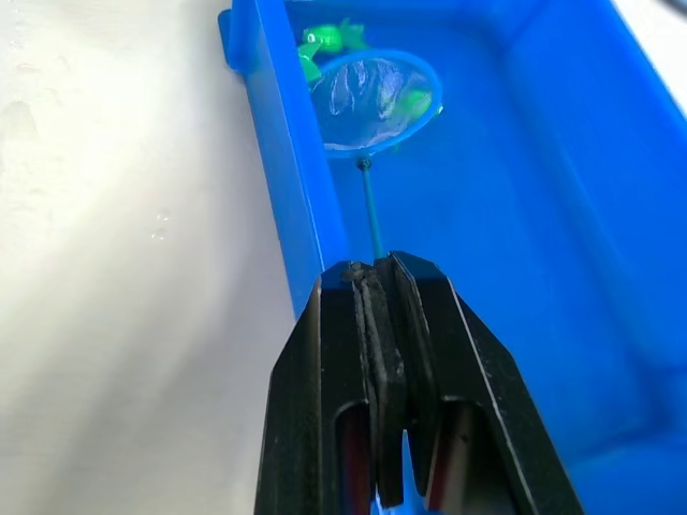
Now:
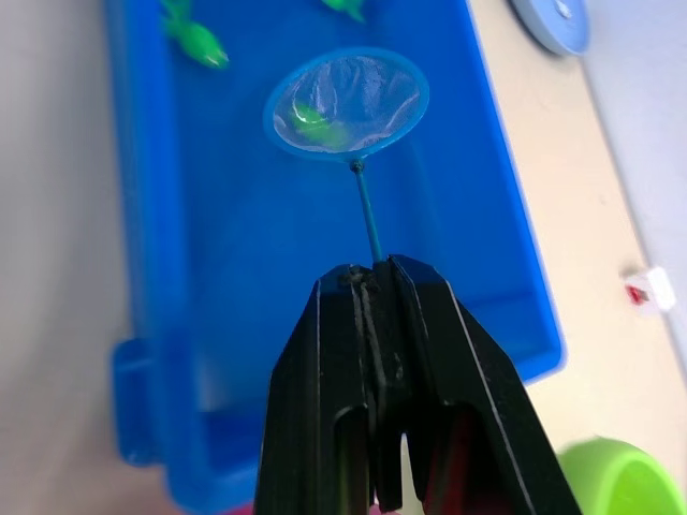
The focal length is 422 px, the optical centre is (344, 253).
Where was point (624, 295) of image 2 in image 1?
out of view
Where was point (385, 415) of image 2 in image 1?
on the gripper
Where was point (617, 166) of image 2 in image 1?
out of view
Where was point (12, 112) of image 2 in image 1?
[198, 235]
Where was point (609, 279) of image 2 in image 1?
out of view
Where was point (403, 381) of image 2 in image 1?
on the gripper
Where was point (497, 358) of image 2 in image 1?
on the gripper
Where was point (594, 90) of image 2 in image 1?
out of view
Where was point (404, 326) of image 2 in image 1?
on the gripper
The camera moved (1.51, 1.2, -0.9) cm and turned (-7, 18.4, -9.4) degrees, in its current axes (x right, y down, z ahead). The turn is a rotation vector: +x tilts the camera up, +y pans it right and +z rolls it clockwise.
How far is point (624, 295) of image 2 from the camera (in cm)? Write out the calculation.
In image 1: out of view, so can't triangulate
Depth by eye ~ 46.2 cm
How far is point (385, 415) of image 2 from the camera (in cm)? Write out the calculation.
In image 1: it moves with the camera, so can't triangulate
Depth by eye ~ 6.1 cm
